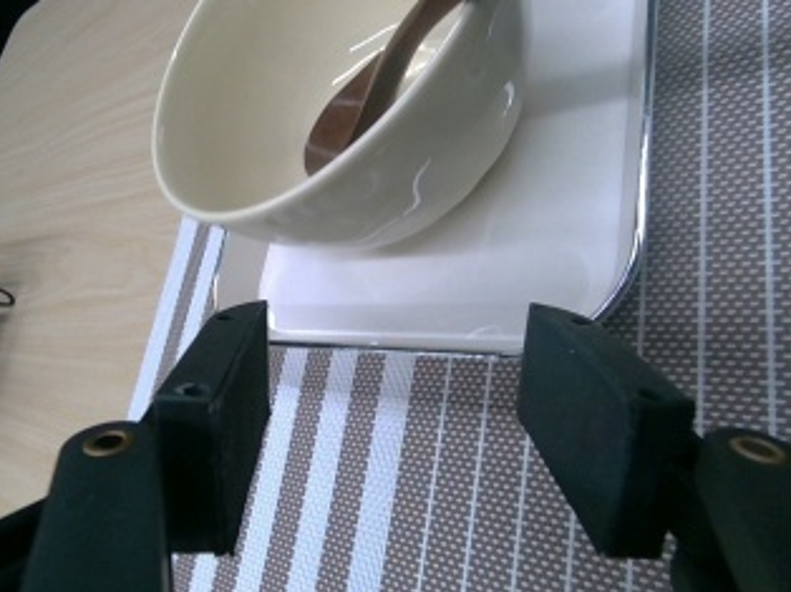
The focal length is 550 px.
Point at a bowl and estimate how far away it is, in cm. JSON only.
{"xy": [270, 54], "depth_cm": 20.0}
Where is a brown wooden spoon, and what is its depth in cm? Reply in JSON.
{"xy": [374, 99], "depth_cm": 15.2}
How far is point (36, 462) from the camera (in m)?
0.295
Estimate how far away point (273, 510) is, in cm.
18.7
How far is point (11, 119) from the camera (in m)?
0.548
